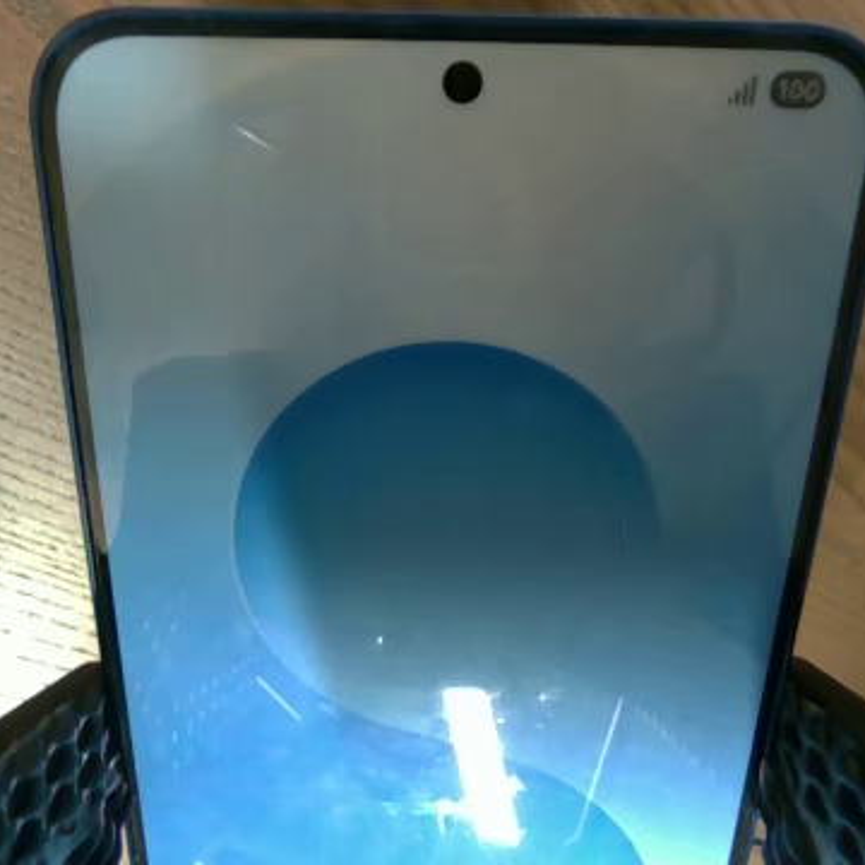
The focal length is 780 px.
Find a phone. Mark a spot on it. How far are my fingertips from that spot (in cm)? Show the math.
Where the fingertips would meet: pixel (419, 709), depth ~ 9.5 cm
Phone: pixel (460, 251), depth ~ 7.0 cm
Ahead = object depth - fingertip depth = 7.0 - 9.5 = -2.5 cm
Right of the fingertips ~ 0.4 cm
Down from the fingertips ~ -5.0 cm
Total distance = sqrt(ahead**2 + right**2 + down**2) = sqrt((-2.5)**2 + 0.4**2 + (-5.0)**2) = 5.6 cm
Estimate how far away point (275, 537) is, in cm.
7.9
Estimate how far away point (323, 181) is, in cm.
6.8
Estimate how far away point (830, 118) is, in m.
0.066
